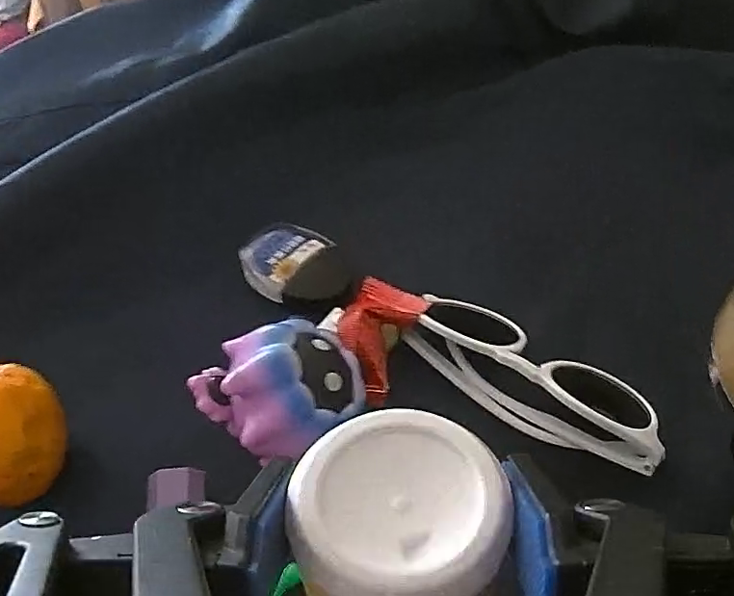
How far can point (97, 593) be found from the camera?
0.094m

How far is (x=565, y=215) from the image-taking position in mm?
352

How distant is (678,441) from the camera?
10.31 inches

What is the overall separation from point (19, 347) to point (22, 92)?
18.9cm

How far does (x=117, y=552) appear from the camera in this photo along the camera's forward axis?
0.096 meters

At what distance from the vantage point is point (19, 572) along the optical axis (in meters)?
0.081

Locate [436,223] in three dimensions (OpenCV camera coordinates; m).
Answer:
(0.034, -0.036, 0.352)

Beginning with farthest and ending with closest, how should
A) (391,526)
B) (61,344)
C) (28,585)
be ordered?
(61,344), (391,526), (28,585)

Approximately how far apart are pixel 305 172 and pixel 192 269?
8.1 centimetres

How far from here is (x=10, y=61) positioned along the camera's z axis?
418 millimetres

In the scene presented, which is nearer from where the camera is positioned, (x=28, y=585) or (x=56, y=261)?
(x=28, y=585)

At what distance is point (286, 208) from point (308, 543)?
259 millimetres

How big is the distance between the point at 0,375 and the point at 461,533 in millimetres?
196

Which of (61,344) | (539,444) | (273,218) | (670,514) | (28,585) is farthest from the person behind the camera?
(273,218)

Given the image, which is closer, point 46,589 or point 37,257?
point 46,589

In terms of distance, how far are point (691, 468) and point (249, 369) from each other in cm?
16.9

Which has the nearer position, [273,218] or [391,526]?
[391,526]

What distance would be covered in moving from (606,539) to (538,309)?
22.5cm

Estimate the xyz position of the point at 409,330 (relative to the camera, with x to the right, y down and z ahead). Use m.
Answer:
(0.018, 0.013, 0.299)

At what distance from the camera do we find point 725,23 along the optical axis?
0.403 m

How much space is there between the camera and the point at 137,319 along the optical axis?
1.055 ft

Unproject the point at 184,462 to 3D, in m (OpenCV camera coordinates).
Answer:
(-0.071, 0.064, 0.271)

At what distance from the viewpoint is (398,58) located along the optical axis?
0.402 m
